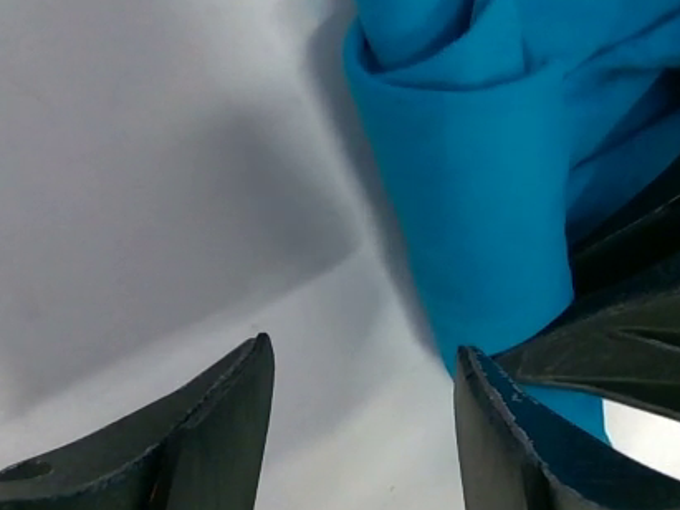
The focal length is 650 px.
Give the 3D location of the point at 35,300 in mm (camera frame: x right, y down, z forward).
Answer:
(-65, 10, 142)

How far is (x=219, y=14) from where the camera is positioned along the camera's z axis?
142mm

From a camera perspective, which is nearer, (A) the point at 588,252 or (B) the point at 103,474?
(B) the point at 103,474

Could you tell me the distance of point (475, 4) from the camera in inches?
5.80

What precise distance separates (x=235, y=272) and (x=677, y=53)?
15.7cm

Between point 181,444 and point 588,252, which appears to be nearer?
point 181,444

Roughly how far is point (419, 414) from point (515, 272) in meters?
0.078

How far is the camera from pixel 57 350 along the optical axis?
0.486 ft

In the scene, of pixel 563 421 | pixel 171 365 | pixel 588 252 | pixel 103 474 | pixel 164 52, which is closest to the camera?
pixel 103 474

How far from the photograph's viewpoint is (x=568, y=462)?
0.258 ft

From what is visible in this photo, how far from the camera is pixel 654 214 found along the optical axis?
0.596 feet

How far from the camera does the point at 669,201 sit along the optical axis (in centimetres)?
17.9

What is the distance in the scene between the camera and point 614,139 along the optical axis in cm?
20.8

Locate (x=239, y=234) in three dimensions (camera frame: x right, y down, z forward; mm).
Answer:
(-24, -5, 161)

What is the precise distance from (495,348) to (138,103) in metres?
0.108

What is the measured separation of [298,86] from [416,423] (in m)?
0.120

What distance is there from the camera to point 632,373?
18.3 cm

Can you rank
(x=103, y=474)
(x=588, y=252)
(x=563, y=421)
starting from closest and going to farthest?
(x=103, y=474) → (x=563, y=421) → (x=588, y=252)

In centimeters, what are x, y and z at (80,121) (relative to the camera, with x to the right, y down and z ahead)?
(-5.2, -2.7, 13.5)

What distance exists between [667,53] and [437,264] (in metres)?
0.111

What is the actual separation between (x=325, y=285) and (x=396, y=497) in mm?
93

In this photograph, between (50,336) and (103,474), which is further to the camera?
(50,336)

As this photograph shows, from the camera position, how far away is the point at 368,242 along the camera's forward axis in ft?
0.597
